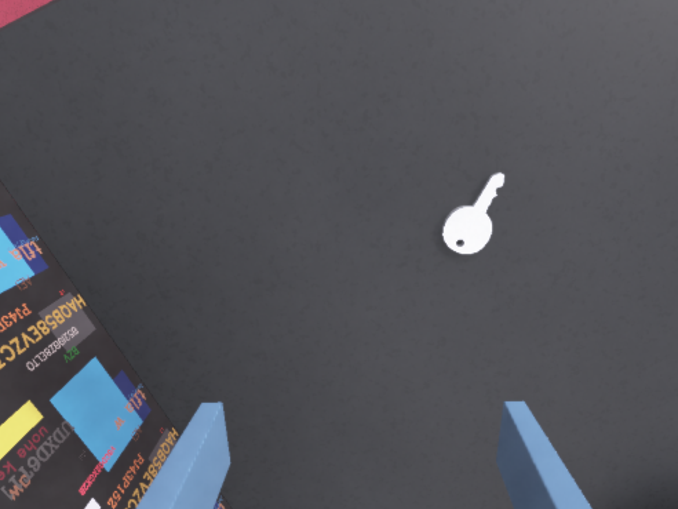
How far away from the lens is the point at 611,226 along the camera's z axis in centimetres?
20.5

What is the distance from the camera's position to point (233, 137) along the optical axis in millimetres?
203

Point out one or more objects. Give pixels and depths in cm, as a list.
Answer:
- key [471,221]: 20.4 cm

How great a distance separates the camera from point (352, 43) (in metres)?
0.188

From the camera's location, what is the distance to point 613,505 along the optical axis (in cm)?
25.9

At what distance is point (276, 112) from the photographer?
0.198 metres

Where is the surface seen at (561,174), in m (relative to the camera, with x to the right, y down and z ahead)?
(0.100, -0.035, 0.199)

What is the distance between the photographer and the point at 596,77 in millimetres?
186

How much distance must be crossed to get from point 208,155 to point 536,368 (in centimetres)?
19.5

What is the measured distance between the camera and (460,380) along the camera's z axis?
23.6 cm

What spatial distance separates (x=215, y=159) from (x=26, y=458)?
1.335 feet

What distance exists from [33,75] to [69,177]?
4.2 centimetres

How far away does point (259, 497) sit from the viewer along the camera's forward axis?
271 mm

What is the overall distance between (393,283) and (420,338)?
0.113 ft

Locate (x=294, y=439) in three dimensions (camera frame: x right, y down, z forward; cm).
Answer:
(-2.6, 10.7, 25.5)
